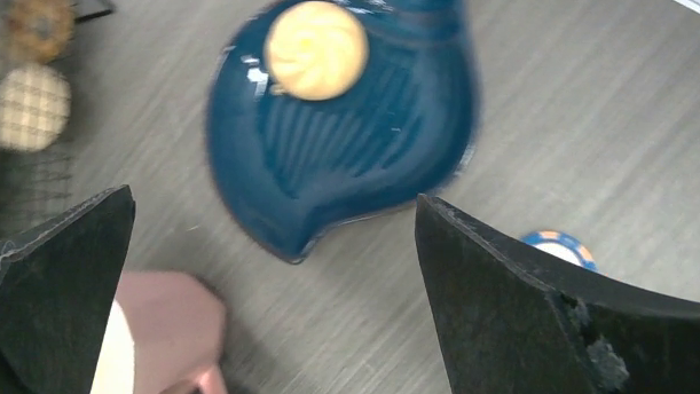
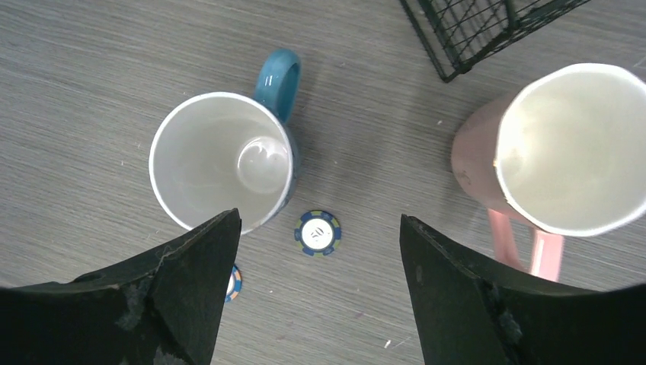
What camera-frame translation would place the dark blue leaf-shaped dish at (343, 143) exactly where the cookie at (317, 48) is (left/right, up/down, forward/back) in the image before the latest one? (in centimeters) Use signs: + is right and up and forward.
(-1.6, 5.3, -1.4)

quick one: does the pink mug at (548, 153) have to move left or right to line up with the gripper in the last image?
left

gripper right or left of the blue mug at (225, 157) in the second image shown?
right

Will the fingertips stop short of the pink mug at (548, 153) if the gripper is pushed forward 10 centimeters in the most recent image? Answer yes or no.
no

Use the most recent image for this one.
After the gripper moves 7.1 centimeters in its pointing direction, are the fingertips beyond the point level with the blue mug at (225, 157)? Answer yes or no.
no

